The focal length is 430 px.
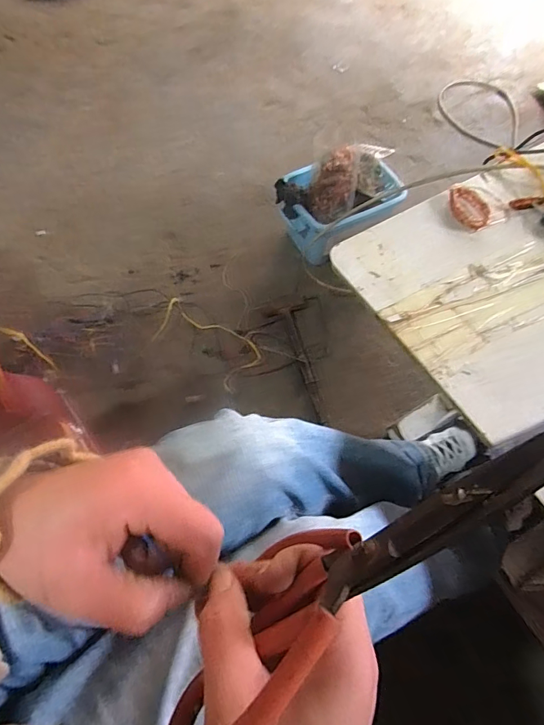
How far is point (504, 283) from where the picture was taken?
524 mm

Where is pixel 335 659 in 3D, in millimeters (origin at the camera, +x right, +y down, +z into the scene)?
(25, 115, 165)

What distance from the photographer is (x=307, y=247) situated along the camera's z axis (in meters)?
1.02

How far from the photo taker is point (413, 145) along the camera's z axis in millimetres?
1331

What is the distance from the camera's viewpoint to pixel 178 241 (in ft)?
3.65

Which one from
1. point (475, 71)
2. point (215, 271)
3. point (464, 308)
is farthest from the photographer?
point (475, 71)

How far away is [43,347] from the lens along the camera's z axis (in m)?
0.91

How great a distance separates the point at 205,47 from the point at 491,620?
189.4 cm

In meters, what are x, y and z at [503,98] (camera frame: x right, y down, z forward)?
(0.756, -0.861, 1.389)

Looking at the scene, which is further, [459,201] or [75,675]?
[459,201]

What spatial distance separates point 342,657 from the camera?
0.17m

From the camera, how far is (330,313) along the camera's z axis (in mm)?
1011

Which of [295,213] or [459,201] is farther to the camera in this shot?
[295,213]

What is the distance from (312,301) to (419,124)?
0.79 meters

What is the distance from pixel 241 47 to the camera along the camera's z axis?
1.51 metres

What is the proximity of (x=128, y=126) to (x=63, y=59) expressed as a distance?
16.27 inches

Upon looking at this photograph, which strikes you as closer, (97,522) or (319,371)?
(97,522)

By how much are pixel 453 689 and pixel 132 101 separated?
171.7 centimetres

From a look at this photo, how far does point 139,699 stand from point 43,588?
208 mm

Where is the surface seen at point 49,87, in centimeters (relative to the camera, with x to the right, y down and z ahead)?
(-71.2, -88.2, 136.6)

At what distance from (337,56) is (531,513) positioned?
1.57m

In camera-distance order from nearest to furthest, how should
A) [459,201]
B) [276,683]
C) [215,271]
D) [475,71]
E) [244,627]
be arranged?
[276,683] → [244,627] → [459,201] → [215,271] → [475,71]

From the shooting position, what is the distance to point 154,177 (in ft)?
4.01
